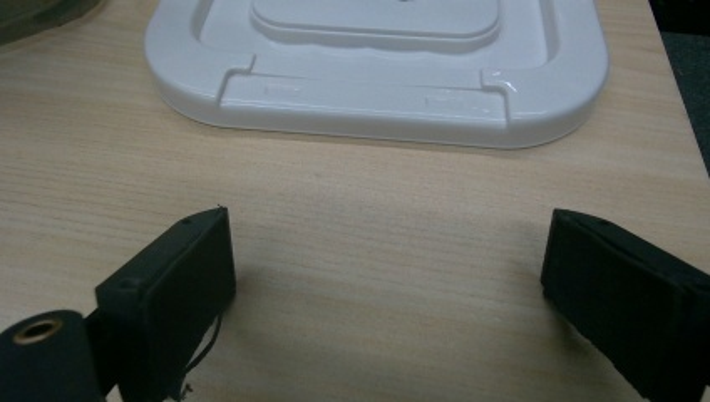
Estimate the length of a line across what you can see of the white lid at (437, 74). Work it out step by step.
Actual span ~ 15.4 cm
Endpoints: (154, 74), (607, 74)
Span in pixels = 607 - 154 = 453 px
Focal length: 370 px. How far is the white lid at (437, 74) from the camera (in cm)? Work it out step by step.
Depth = focal length * actual span / span in pixels = 370 * 15.4 / 453 = 12.6 cm
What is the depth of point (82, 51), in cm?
15.1
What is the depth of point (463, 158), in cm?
12.4
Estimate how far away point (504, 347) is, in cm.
9.5
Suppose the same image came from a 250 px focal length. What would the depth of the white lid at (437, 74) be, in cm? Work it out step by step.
Depth = focal length * actual span / span in pixels = 250 * 15.4 / 453 = 8.5 cm
